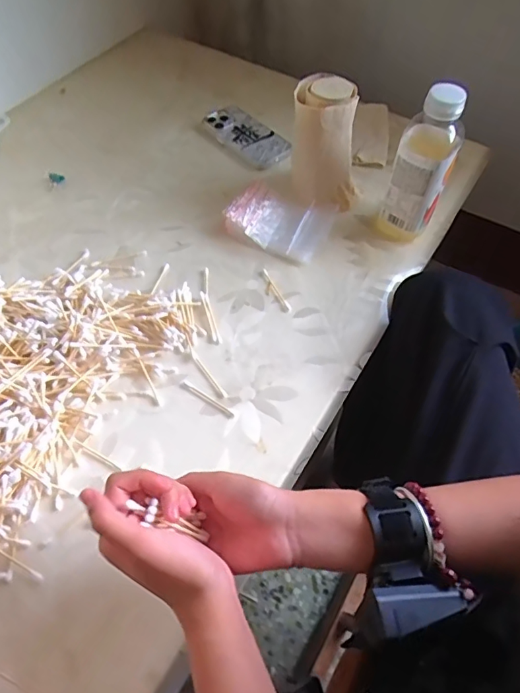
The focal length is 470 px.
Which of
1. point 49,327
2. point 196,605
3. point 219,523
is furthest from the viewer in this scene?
point 49,327

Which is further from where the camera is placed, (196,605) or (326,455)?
(326,455)

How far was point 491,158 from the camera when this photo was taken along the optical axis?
2.201 ft

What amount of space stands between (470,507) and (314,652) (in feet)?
1.688

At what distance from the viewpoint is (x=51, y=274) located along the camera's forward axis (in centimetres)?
57.1

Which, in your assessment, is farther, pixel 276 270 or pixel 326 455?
pixel 326 455

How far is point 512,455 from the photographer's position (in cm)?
45.4

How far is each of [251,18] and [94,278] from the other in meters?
0.684

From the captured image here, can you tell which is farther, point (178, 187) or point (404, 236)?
point (178, 187)

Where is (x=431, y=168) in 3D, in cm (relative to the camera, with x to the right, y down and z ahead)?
(18.7, -19.4, 51.7)

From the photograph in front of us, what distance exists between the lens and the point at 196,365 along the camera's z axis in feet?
1.707

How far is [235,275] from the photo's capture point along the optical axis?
59.0 cm

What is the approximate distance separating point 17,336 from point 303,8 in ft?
2.630

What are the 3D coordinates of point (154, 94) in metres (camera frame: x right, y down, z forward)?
(-0.172, -0.410, 0.773)

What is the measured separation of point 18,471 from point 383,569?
0.324 metres

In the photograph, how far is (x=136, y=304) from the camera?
0.548 meters

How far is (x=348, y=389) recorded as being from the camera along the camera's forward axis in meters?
0.505

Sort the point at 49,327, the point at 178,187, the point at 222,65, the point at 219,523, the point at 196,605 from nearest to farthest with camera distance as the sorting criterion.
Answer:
the point at 196,605
the point at 219,523
the point at 49,327
the point at 178,187
the point at 222,65

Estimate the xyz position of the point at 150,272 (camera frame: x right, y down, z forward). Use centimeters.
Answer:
(-13.7, -9.2, 59.1)

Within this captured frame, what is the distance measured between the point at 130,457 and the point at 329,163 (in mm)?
410

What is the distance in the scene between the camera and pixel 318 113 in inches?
20.90

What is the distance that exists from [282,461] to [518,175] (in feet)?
1.891

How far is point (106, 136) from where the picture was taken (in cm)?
73.2
